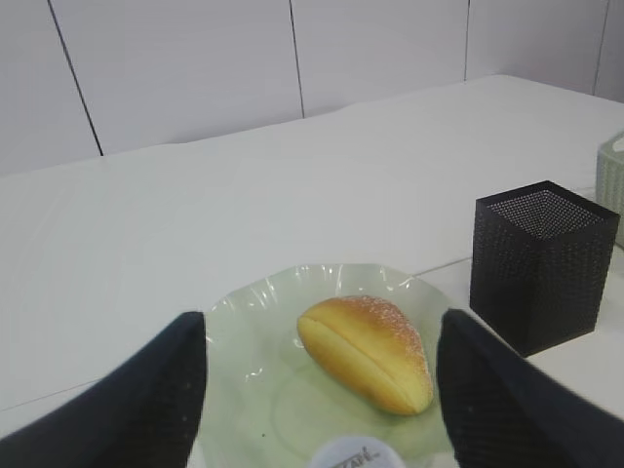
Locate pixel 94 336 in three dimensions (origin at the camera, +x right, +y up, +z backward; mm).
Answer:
(-205, -111, -454)

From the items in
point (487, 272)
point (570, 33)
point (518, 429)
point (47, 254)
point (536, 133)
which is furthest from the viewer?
point (570, 33)

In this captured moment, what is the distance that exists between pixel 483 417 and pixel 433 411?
24.4cm

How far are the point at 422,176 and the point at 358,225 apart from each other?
155 millimetres

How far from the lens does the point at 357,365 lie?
0.329 m

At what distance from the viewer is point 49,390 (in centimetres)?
40.0

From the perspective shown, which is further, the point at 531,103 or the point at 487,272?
the point at 531,103

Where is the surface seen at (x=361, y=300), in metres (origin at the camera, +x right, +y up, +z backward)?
(0.037, -0.062, -0.360)

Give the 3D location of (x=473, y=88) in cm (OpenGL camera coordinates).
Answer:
(34.1, 27.6, -102.1)

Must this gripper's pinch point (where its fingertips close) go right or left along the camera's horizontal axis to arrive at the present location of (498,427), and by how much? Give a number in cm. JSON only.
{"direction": "right", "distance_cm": 3.1}

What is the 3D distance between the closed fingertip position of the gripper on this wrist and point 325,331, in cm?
23.4

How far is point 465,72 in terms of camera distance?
41.66 inches

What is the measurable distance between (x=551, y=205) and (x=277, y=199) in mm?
370

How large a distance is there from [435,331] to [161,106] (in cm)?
71.3

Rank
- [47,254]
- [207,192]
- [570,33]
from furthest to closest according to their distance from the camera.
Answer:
1. [570,33]
2. [207,192]
3. [47,254]

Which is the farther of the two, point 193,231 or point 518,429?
point 193,231

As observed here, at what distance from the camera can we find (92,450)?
0.212 feet

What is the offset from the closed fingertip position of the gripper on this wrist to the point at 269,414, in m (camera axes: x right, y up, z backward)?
(-0.033, -0.110, -0.228)

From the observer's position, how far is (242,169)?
2.538 feet

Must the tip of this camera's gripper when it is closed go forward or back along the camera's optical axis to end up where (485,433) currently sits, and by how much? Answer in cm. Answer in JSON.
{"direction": "back", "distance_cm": 2.9}

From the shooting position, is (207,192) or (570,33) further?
(570,33)

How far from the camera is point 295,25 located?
898mm

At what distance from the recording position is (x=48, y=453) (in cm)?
6.3

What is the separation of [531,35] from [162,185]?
85.9 centimetres

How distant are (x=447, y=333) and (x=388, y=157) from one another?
25.94 inches

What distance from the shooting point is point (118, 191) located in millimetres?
750

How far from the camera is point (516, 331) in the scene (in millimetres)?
376
